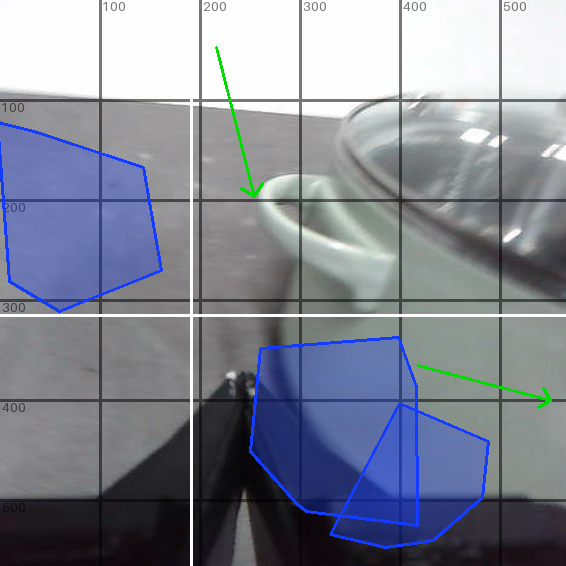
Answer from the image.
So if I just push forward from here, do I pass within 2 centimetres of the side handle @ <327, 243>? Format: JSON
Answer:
{"estimate": false}
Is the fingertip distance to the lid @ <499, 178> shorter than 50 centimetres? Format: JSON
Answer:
{"estimate": true}
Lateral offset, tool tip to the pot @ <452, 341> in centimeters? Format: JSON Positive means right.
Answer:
{"right_cm": 7.0}
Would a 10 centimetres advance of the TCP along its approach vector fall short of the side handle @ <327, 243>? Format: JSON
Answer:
{"estimate": false}
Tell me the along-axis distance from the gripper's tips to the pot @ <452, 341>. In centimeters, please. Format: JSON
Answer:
{"estimate_cm": 5.1}
